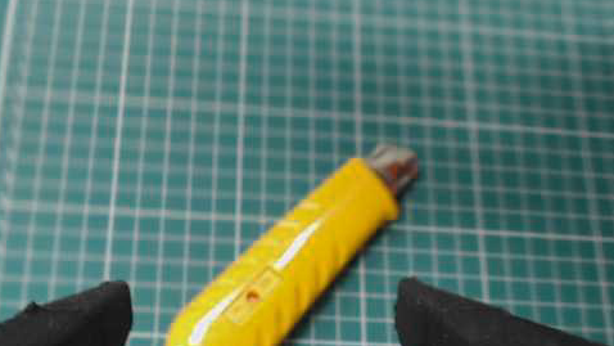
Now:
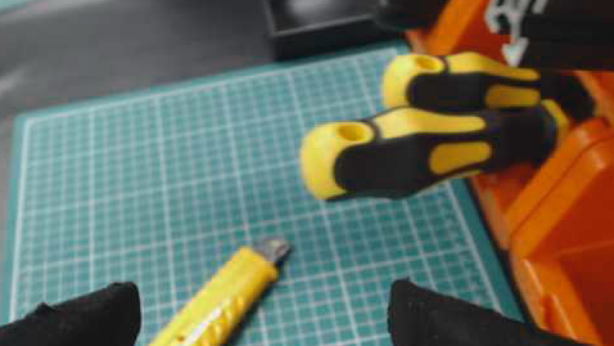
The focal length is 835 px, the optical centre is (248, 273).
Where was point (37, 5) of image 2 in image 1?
out of view
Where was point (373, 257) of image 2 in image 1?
[529, 221]
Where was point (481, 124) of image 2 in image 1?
out of view
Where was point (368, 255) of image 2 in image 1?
[522, 214]
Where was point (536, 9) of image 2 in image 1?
out of view
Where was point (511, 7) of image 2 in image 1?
out of view
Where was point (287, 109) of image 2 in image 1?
out of view
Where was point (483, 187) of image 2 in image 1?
out of view
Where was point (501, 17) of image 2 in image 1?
out of view
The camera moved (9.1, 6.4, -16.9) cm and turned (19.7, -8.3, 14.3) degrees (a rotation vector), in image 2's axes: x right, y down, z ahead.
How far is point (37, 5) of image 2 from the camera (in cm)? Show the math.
Same point in image 1: out of view, so can't triangulate
Estimated depth ≈ 67.4 cm
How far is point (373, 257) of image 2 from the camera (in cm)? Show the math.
Same point in image 1: (529, 221)
Lens distortion: small
Corrected for the turn = (529, 221) rotated by (-19.7, 8.3, -14.3) degrees = (694, 426)
Shift in x = 694 - 373 = 321 px
Pixels from centre = 694 - 248 = 446 px
Depth = (focal length * move right - pixels from centre * move ahead) / shift = (835 * 9.1 - 446 * (-16.9)) / 321 = (7598.5 - (-7537.4)) / 321 = 15135.9 / 321 = 47.2 cm
